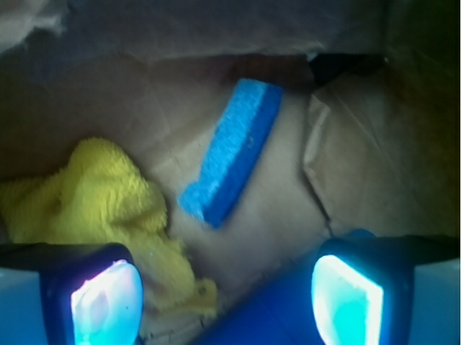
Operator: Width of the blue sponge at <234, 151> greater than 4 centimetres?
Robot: no
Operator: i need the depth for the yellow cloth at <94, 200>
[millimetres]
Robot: 79 millimetres
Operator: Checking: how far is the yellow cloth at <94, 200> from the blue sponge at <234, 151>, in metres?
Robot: 0.055 metres
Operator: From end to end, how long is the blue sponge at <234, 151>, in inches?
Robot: 2.6 inches
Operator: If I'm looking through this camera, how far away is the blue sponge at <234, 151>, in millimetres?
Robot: 96 millimetres
